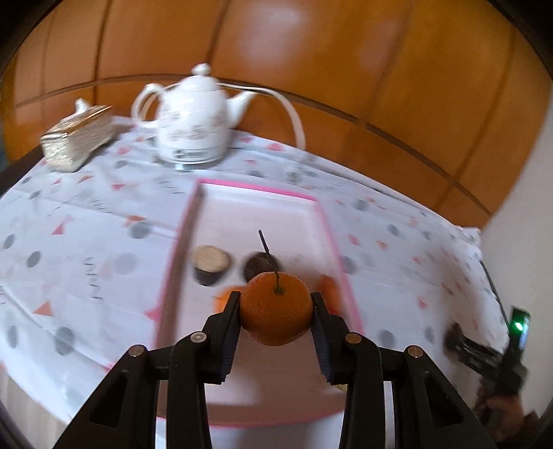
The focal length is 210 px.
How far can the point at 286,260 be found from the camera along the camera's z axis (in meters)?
0.27

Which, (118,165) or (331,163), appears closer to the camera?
(118,165)

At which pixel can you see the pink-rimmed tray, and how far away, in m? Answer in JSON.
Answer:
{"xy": [322, 222], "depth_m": 0.304}

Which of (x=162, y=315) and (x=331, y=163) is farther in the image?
(x=331, y=163)

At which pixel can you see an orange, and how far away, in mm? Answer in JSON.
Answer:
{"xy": [275, 307], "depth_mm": 94}

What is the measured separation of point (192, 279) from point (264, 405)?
0.14m

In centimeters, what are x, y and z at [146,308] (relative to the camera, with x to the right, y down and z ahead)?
(-12.6, 6.7, 17.5)

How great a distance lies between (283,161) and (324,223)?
24.4 cm

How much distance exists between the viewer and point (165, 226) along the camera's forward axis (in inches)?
9.95

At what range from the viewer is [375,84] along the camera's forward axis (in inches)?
13.76

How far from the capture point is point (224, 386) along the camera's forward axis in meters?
0.15

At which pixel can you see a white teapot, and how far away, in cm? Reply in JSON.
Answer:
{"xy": [192, 121], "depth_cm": 29.6}

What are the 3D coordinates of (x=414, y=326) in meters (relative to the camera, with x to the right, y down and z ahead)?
(0.211, 0.129, 0.250)

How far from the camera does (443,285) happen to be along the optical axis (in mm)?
353

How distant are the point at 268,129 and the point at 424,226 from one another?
1.585 ft

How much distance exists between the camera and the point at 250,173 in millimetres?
392

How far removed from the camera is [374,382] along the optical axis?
5.0 centimetres

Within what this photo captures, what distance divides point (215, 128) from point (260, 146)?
0.496 feet

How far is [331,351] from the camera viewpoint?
0.230ft
